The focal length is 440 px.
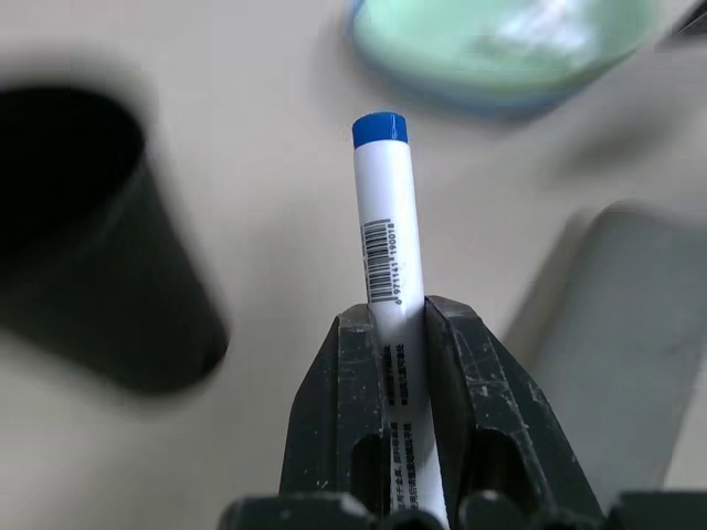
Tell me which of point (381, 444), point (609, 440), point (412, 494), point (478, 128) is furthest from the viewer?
point (478, 128)

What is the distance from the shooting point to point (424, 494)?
9.0cm

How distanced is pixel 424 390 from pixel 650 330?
0.445ft

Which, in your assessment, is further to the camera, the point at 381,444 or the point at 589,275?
the point at 589,275

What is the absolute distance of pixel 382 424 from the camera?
0.201ft

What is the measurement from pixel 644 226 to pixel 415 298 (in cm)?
16.6

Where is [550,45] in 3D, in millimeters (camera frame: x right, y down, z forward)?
(131, -147, 285)

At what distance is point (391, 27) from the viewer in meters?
0.289

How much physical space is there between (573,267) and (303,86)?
0.645 ft

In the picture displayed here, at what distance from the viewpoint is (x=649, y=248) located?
19.8cm

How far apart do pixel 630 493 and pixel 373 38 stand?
0.950 feet

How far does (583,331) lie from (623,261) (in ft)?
0.146

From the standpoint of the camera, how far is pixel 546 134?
257 mm

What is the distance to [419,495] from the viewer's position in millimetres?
90

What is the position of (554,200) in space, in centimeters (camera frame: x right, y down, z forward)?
(10.7, -3.6, 23.2)

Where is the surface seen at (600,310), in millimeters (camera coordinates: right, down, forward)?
(102, 18, 178)

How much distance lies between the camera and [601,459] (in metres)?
0.156

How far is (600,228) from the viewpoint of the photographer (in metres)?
0.208

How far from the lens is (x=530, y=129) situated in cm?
25.9

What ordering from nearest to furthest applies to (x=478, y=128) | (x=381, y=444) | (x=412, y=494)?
1. (x=381, y=444)
2. (x=412, y=494)
3. (x=478, y=128)

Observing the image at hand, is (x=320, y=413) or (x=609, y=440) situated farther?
(x=609, y=440)

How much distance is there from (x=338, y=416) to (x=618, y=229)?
192 mm

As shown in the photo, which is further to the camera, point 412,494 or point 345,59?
point 345,59
